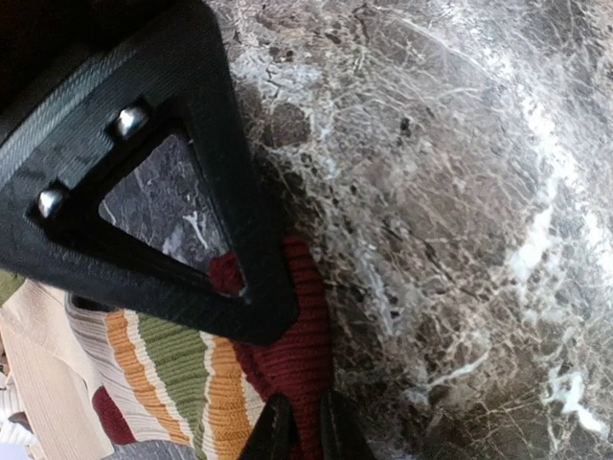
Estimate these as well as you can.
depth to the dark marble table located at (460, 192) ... 7.6 cm
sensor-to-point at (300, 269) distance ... 9.2 cm
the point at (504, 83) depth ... 6.8 cm
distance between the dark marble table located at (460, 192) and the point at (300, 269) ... 4.8 cm
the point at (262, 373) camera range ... 9.4 cm
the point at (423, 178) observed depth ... 8.0 cm
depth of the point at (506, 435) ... 6.8 cm
